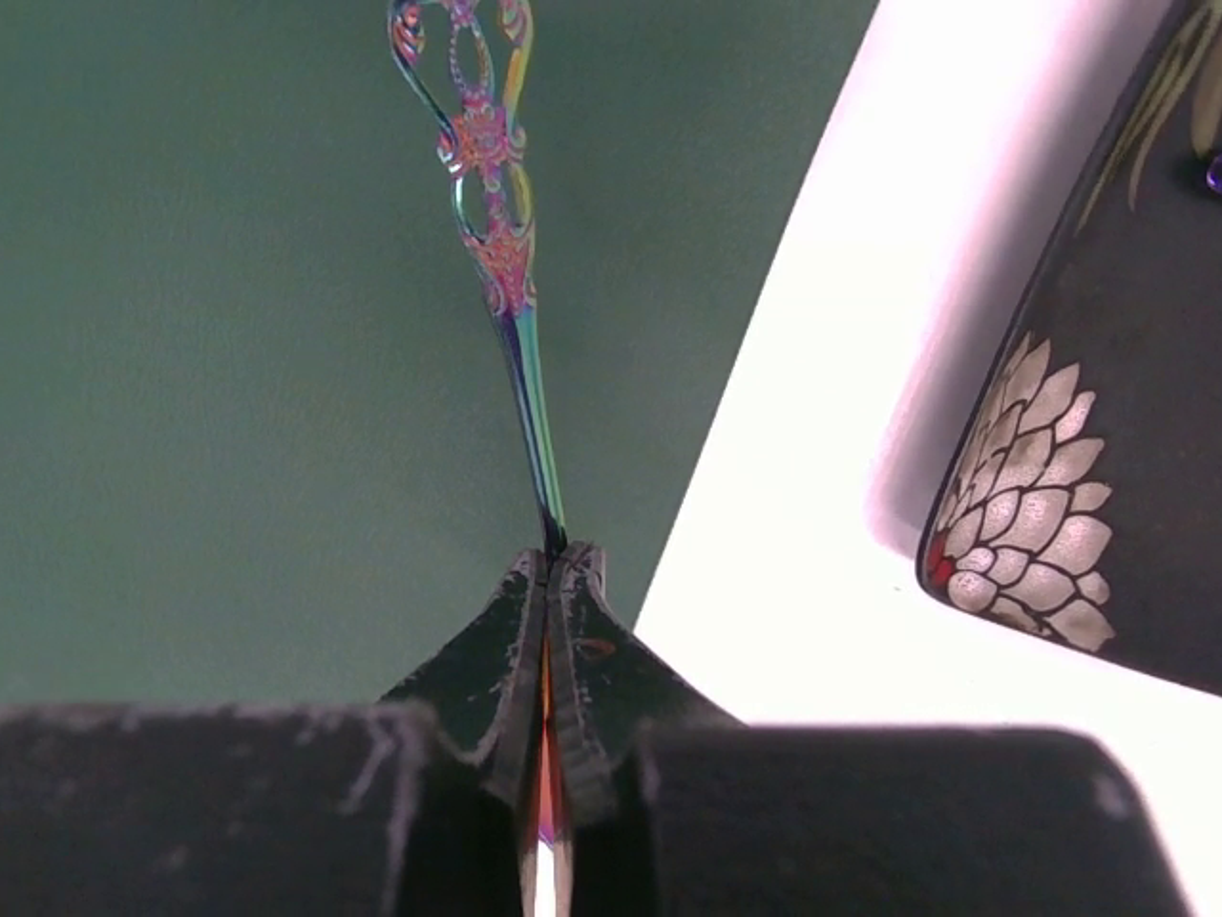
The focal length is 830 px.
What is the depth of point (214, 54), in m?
0.21
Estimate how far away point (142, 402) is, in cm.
24.2
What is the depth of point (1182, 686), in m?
0.26
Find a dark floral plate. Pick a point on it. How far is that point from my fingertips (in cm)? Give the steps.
Where the fingertips would meet: at (547, 564), depth ~ 14.9 cm
Dark floral plate: at (1146, 526), depth ~ 24.7 cm
Forward = object depth - fingertip depth = 24.7 - 14.9 = 9.8 cm
Right of the fingertips ~ 18.0 cm
Down from the fingertips ~ 0.0 cm
Straight-line distance = sqrt(forward**2 + right**2 + down**2) = sqrt(9.8**2 + 18.0**2 + 0.0**2) = 20.5 cm
